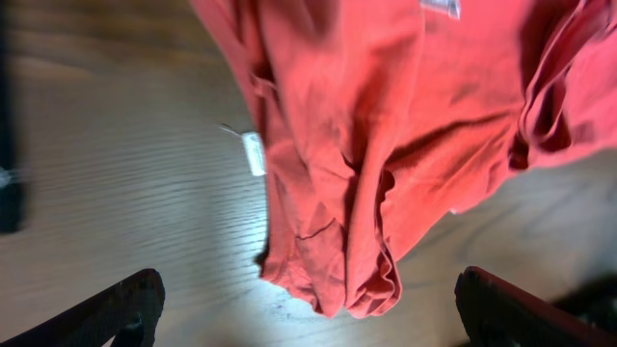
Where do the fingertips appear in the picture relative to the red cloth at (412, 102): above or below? below
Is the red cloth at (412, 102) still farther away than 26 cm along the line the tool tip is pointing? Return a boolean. false
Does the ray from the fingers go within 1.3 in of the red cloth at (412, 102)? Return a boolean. false
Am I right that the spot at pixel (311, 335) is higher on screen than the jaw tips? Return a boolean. false
